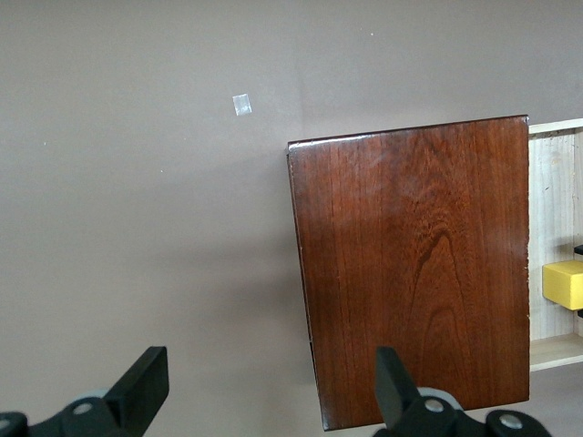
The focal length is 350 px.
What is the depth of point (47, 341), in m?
0.596
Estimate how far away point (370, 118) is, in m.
0.563
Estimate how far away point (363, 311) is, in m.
0.395
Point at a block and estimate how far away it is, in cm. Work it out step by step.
Position in the image: (561, 277)
Edge pixels: (562, 261), (562, 306)
Size in pixels = 306 − 261 = 45 px
Real size ≈ 6.2 cm
Depth = focal length × real size ÷ size in pixels = 350 × 6.2 ÷ 45 = 48.2 cm
